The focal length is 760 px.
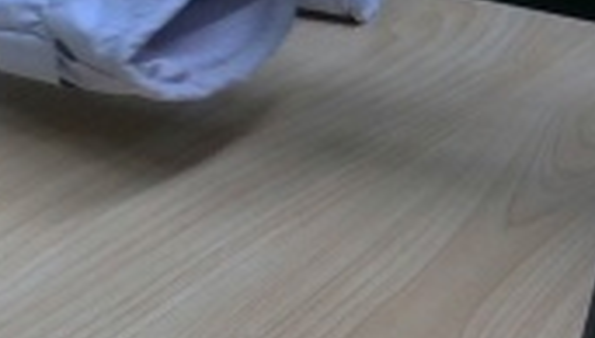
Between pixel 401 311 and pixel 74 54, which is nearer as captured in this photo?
pixel 401 311

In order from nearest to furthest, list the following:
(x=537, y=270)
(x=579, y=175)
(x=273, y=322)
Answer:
(x=273, y=322)
(x=537, y=270)
(x=579, y=175)

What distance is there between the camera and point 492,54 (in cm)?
40.8

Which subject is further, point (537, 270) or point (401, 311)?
point (537, 270)

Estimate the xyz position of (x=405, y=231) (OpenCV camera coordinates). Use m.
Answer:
(0.033, 0.021, 0.254)

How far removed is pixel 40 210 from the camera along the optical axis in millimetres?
243

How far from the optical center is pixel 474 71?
387 millimetres

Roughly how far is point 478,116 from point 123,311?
0.193 meters

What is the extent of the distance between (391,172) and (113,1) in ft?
0.383

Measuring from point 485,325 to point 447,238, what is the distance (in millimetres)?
43

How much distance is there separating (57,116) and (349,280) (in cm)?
15.1

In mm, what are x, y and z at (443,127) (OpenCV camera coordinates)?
(57, -16, 329)

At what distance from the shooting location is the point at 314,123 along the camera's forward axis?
323 millimetres

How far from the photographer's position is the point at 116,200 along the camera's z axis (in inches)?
10.00

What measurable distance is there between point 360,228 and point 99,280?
0.087 meters

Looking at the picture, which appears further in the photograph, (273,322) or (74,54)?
(74,54)

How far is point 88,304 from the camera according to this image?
0.665ft

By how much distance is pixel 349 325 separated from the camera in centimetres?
20.9

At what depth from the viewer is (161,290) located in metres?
0.212

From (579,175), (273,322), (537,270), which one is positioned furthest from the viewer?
(579,175)

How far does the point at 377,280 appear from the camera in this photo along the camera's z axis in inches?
9.01

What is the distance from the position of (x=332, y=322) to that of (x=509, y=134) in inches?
5.85

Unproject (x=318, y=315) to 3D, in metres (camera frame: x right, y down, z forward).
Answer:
(0.005, 0.040, 0.211)
